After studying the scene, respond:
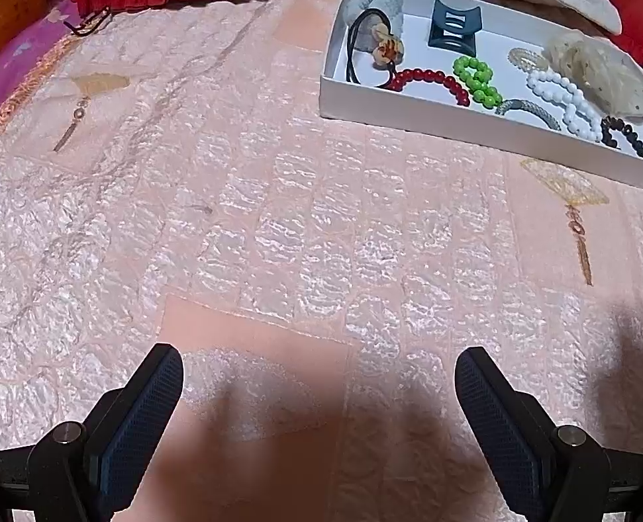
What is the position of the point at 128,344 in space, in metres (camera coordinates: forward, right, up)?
(0.182, -0.095, -0.041)

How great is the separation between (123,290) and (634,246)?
1.078ft

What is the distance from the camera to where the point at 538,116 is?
0.29 meters

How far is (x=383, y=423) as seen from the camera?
170mm

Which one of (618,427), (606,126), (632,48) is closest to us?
(618,427)

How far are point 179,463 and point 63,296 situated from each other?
112mm

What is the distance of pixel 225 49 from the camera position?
31.6cm

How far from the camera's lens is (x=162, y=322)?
0.623 ft

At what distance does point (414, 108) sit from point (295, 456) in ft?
0.72

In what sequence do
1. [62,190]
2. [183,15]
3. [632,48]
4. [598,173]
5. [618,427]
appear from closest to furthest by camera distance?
[618,427] → [62,190] → [598,173] → [183,15] → [632,48]

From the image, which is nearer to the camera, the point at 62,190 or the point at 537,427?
the point at 537,427

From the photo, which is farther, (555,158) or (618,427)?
(555,158)

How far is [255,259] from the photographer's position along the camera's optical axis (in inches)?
8.33

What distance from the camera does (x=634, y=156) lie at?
0.794 feet

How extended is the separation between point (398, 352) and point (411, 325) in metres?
0.02

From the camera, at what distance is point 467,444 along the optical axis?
0.16m

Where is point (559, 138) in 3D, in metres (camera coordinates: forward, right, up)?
(0.250, 0.173, 0.087)

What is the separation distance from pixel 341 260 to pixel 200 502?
0.451 ft

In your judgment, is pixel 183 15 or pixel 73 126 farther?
pixel 183 15

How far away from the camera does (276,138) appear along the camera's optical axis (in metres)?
0.26

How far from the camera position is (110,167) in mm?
243

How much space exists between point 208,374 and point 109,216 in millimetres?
117

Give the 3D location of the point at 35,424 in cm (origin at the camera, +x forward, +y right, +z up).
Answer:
(15.4, -14.1, -8.2)
